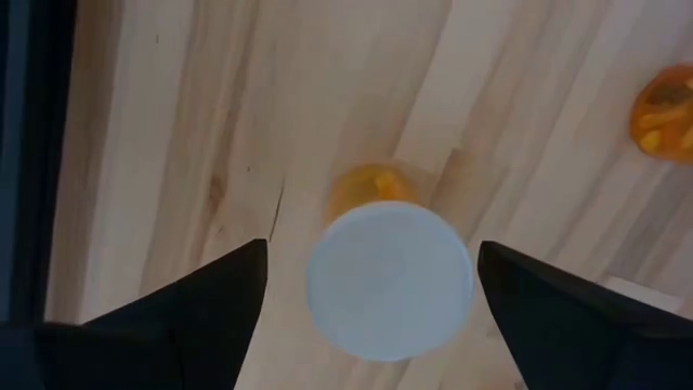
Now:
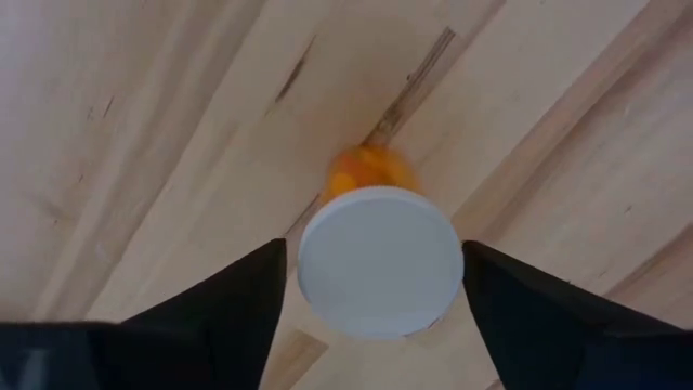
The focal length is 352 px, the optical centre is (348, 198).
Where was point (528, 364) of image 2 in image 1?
on the gripper
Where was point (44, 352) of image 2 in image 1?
on the gripper
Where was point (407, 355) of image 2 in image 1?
out of view
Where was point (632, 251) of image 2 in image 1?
out of view
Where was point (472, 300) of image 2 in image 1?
on the gripper
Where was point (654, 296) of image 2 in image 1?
out of view
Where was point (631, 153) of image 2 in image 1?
out of view
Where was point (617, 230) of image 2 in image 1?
out of view
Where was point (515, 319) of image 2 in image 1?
on the gripper
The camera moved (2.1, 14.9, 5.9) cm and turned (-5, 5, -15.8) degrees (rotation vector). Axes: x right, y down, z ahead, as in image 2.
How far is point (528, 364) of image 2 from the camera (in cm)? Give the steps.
In image 1: it moves with the camera, so can't triangulate
Estimated depth ≈ 7.5 cm
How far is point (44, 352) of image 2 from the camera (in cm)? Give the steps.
In image 1: it moves with the camera, so can't triangulate
Estimated depth ≈ 3.3 cm
